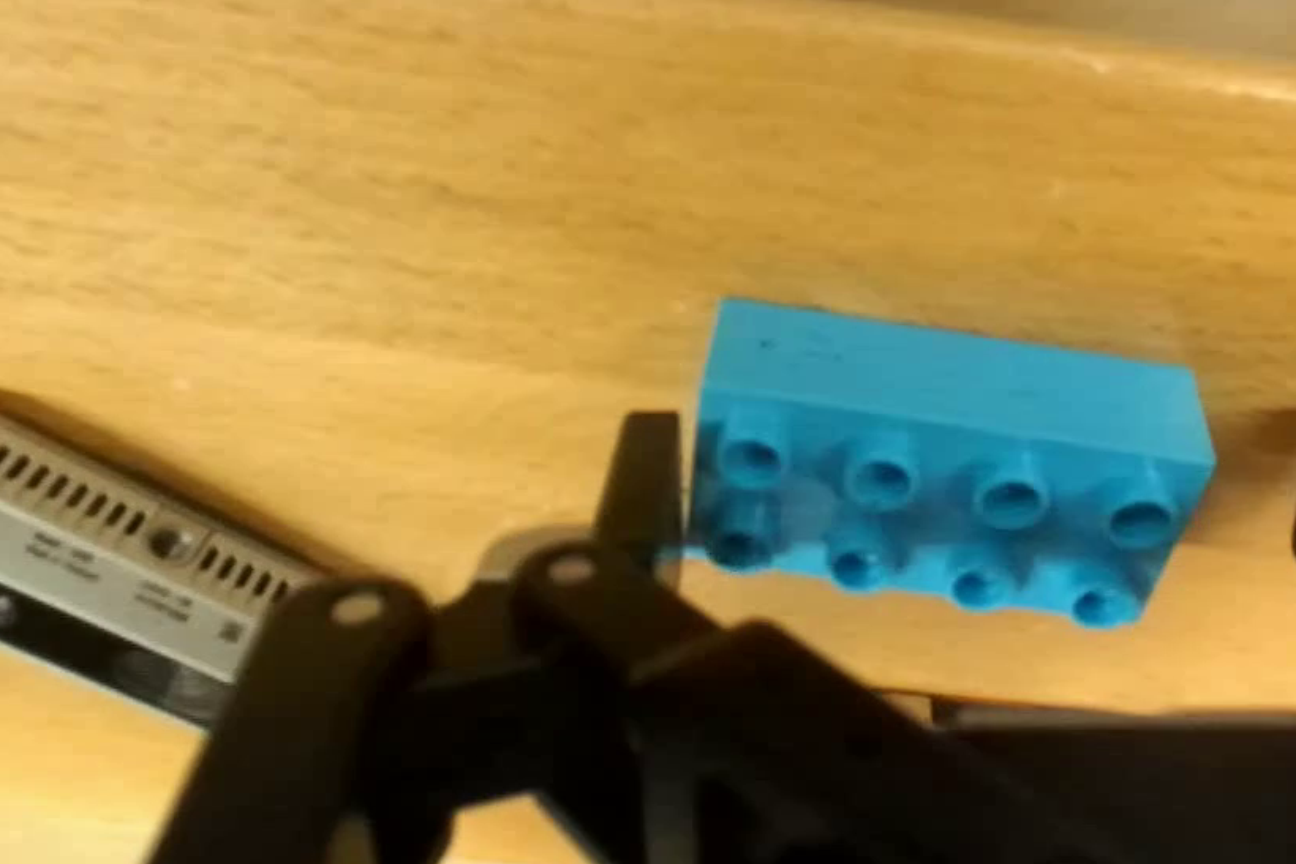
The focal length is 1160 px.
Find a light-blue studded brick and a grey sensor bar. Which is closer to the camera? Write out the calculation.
Light-blue studded brick: pixel (955, 386), depth ~ 14.9 cm
Grey sensor bar: pixel (68, 553), depth ~ 17.9 cm
Compare the depths: 14.9 < 17.9
Answer: light-blue studded brick
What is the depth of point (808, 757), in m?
0.082
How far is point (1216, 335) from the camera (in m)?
0.156
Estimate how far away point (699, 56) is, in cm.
13.6
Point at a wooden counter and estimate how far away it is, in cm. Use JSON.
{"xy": [402, 149], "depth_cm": 14.6}
